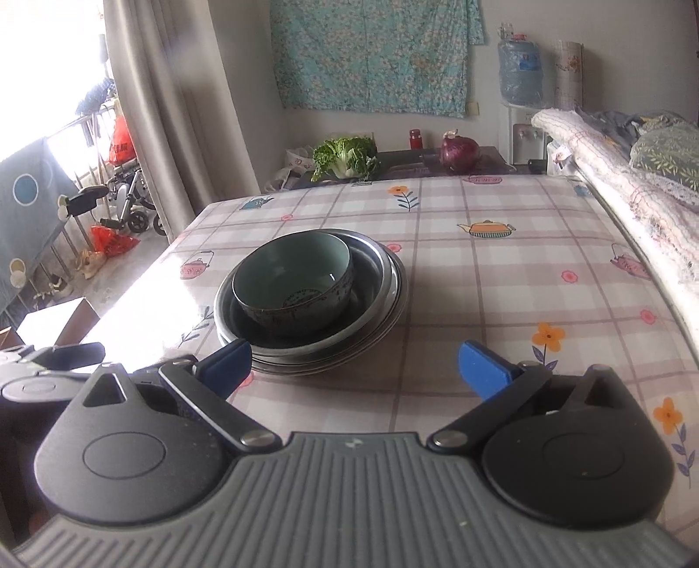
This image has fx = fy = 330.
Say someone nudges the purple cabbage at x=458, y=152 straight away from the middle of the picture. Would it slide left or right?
right

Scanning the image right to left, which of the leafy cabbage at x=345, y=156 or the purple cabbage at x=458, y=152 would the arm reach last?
the leafy cabbage

